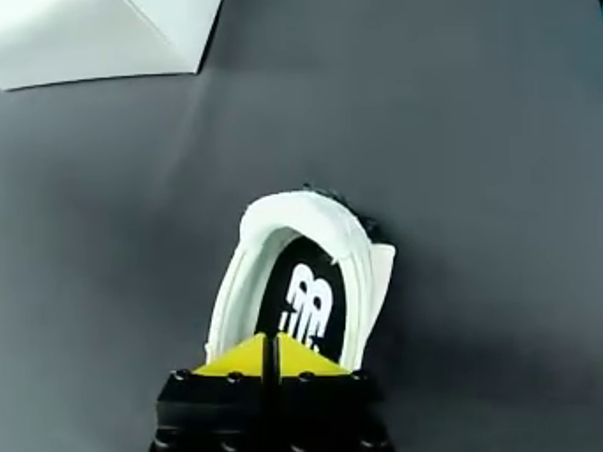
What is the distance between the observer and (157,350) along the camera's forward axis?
282 millimetres

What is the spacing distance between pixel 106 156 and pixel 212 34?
0.159 meters

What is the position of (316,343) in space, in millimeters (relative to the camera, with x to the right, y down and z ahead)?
(10, 71, 215)

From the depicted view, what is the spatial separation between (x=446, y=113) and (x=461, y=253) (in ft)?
0.341

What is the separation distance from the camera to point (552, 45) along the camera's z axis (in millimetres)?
240

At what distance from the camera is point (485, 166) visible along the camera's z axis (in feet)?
0.805

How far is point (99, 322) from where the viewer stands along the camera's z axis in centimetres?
29.9

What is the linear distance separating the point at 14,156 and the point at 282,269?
0.400 metres

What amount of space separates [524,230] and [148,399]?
329 millimetres

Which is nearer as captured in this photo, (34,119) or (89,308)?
(89,308)

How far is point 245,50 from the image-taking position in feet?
0.996

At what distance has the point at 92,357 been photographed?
0.297 metres

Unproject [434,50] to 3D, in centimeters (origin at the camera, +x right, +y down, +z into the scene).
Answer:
(11.2, -14.1, 26.5)

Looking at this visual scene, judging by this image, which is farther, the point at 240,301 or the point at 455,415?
the point at 455,415

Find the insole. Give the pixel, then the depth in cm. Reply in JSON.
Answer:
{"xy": [298, 297], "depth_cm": 21.9}

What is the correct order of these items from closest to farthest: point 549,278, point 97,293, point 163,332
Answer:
point 549,278 → point 163,332 → point 97,293

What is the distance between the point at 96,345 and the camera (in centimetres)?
29.8

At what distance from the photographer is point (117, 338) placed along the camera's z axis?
29.3 cm
